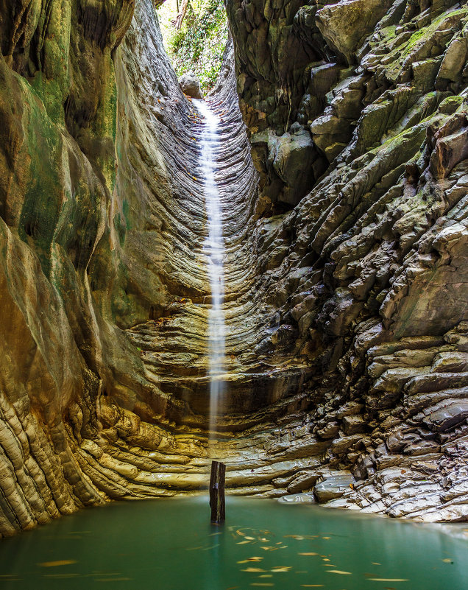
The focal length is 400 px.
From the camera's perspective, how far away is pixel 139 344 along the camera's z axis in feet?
33.8

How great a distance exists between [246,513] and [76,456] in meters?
3.05

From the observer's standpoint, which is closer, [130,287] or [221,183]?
[130,287]

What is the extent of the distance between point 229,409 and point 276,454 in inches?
69.7

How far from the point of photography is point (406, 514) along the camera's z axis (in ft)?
18.7

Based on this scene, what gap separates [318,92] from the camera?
12508mm

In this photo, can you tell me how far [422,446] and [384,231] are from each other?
14.1ft

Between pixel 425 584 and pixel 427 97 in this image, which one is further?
pixel 427 97

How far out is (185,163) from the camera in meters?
18.1

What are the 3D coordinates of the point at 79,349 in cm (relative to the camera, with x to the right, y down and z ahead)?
(-301, 106, 786)

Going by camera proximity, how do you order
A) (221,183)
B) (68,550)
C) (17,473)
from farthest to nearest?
(221,183) > (17,473) > (68,550)

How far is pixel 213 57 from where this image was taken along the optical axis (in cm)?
3055

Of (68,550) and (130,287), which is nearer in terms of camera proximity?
(68,550)

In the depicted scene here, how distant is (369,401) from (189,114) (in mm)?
20592

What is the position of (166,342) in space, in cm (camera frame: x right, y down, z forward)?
(-178, 126, 1062)

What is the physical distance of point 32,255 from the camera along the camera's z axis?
6.24 m

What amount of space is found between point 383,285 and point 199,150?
596 inches

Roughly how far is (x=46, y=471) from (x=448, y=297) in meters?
7.34

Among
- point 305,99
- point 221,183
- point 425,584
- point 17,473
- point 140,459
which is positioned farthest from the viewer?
point 221,183

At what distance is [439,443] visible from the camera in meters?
6.58

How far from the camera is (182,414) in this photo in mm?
9625

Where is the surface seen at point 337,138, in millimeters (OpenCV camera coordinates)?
(2910, -4412, 11344)

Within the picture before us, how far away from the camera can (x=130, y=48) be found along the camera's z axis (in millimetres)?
14242
